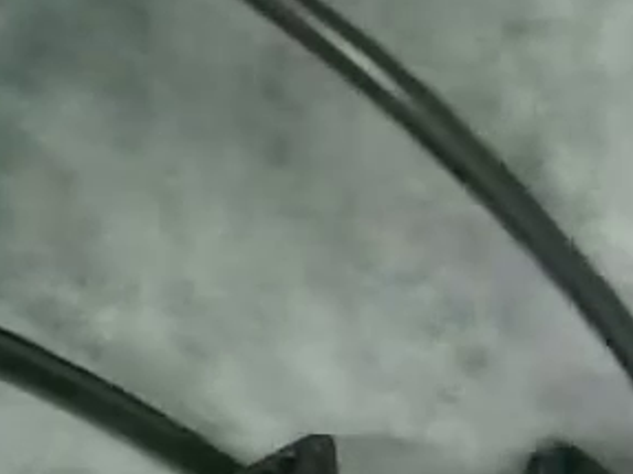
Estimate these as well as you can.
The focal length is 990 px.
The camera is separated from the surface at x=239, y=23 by 10.0 cm.
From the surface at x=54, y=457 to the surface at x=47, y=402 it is 0.8 cm.
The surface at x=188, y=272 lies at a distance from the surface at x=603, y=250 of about 4.6 cm.
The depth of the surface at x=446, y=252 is 10.7 cm.
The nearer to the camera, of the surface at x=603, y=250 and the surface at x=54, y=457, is the surface at x=603, y=250.
